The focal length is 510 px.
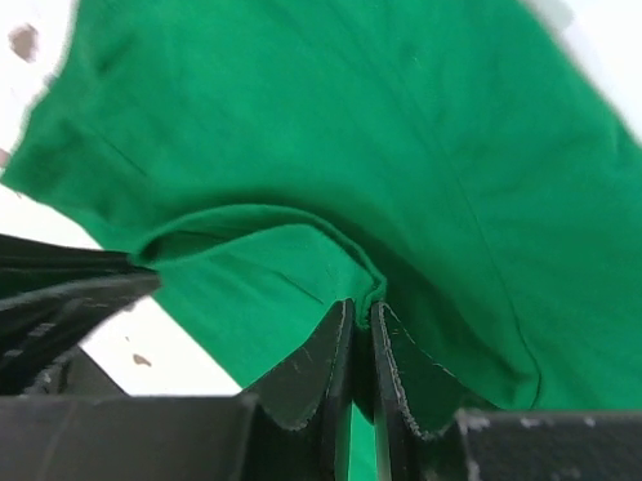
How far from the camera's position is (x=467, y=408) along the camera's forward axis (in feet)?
0.234

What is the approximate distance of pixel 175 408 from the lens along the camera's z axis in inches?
1.36

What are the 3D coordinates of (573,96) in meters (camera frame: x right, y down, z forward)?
(0.067, -0.038, 0.129)

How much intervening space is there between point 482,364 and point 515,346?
1.5 cm

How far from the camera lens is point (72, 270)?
0.676 feet

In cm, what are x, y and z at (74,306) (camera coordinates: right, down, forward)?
(-9.7, 2.6, 20.9)

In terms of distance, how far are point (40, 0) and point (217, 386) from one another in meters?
0.214

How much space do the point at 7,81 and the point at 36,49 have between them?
0.039 m

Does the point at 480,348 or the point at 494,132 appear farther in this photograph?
the point at 480,348

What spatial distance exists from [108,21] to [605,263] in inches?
8.10

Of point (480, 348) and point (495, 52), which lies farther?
point (480, 348)

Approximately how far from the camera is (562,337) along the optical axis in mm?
154

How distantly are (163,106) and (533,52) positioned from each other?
150mm

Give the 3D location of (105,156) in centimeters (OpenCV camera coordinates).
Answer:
(-9.8, -3.8, 24.2)

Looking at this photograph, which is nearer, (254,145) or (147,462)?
(147,462)

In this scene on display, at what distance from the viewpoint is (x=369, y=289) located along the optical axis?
18.8 centimetres

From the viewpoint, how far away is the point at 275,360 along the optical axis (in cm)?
25.4

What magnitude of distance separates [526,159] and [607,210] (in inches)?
1.05

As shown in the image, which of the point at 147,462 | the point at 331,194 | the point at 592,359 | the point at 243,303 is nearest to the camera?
the point at 147,462

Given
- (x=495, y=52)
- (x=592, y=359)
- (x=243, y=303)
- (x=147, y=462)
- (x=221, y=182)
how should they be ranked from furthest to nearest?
(x=243, y=303) → (x=221, y=182) → (x=592, y=359) → (x=495, y=52) → (x=147, y=462)

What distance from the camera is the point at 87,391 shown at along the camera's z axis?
392mm

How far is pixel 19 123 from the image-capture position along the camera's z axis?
0.973 feet

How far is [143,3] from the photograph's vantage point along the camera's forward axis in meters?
0.199
